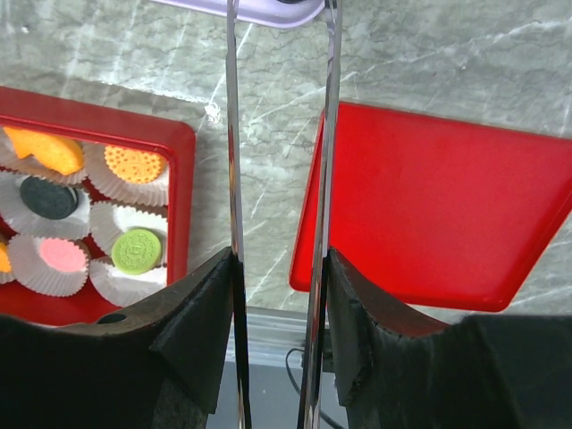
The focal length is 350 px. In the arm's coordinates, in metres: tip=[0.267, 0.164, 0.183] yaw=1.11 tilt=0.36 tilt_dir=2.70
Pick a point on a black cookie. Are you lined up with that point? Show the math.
Black cookie: at (52, 201)
Spot straight below the gripper: (290, 134)
Gap right in the picture ≈ -0.213 m
Gap up in the picture ≈ -0.056 m
Picture right, in the arm's axes = (cos(yaw), sin(yaw)) = (cos(1.11), sin(1.11)) = (0.445, 0.896)
Picture up, in the arm's axes = (-sin(yaw), cos(yaw)) = (-0.896, 0.445)
Move = gap right × picture right + gap up × picture up = -0.213 × (0.445, 0.896) + (-0.056) × (-0.896, 0.445) = (-0.045, -0.216) m
New position = tip + move = (0.267, 0.164) + (-0.045, -0.216) = (0.222, -0.052) m
Distance to move = √((-0.045)² + (-0.216)²) = 0.221 m
Lined up (within 0.02 m)? 0.221 ≥ 0.02, so no
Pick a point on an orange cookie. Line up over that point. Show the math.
Orange cookie: at (139, 167)
Spot straight below the gripper: (290, 134)
Gap right in the picture ≈ -0.128 m
Gap up in the picture ≈ -0.024 m
Picture right, in the arm's axes = (cos(yaw), sin(yaw)) = (cos(1.11), sin(1.11)) = (0.445, 0.896)
Picture up, in the arm's axes = (-sin(yaw), cos(yaw)) = (-0.896, 0.445)
Move = gap right × picture right + gap up × picture up = -0.128 × (0.445, 0.896) + (-0.024) × (-0.896, 0.445) = (-0.035, -0.125) m
New position = tip + move = (0.267, 0.164) + (-0.035, -0.125) = (0.232, 0.039) m
Distance to move = √((-0.035)² + (-0.125)²) = 0.130 m
Lined up to begin with (within 0.02 m)? 0.130 ≥ 0.02, so no
